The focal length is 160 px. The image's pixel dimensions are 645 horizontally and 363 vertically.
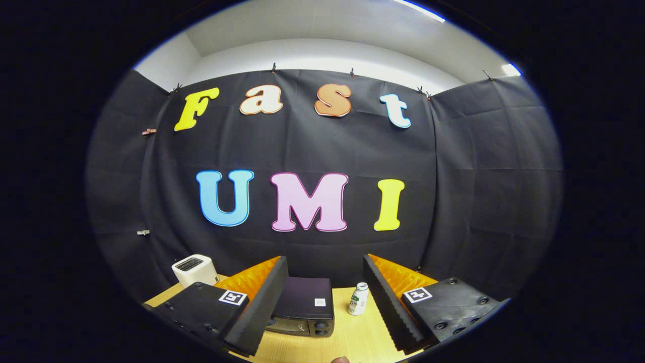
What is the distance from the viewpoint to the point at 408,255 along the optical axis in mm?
872

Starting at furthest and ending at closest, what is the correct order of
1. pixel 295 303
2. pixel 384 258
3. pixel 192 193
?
pixel 384 258
pixel 192 193
pixel 295 303

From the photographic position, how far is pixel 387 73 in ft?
3.086

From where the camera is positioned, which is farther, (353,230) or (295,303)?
(353,230)

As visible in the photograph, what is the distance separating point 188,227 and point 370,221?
3.407ft

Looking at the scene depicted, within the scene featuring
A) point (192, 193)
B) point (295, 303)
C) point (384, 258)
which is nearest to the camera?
point (295, 303)

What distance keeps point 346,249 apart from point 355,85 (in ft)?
3.687

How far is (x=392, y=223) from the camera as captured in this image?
85.6 cm

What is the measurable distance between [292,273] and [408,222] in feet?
2.410

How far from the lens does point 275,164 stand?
775mm

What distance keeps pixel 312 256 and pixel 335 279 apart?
223 mm

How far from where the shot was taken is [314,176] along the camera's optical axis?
31.62 inches

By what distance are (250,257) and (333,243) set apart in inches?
17.92

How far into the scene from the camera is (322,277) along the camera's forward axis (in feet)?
2.572

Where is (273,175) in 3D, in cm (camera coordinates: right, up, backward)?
(-25.6, 6.9, -76.9)

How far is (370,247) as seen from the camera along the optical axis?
2.731 ft

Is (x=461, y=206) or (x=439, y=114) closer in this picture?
(x=461, y=206)

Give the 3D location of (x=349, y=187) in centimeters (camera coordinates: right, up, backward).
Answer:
(11.7, 0.2, -82.4)

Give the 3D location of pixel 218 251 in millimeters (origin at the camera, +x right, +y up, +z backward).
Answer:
(-591, -398, -701)

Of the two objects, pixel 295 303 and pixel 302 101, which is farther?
pixel 302 101

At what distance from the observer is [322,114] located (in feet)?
2.709

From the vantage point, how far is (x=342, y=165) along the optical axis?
826 mm

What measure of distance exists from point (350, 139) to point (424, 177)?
52.6cm
